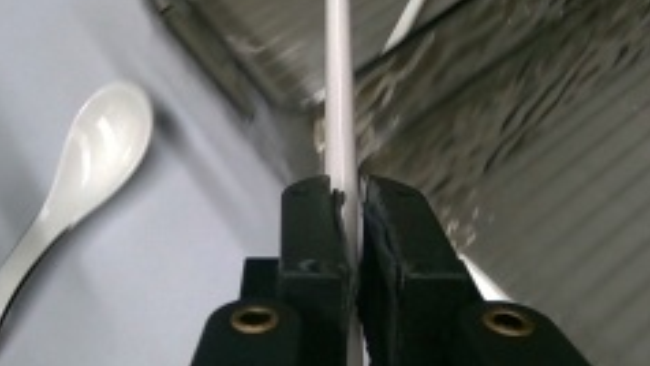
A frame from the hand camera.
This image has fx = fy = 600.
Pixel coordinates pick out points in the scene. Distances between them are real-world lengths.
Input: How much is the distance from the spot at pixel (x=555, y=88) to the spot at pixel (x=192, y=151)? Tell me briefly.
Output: approx 15.6 centimetres
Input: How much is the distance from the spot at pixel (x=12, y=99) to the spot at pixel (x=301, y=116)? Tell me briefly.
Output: approx 19.7 centimetres
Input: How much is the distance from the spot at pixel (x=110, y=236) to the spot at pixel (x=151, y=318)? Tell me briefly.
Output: approx 4.4 centimetres
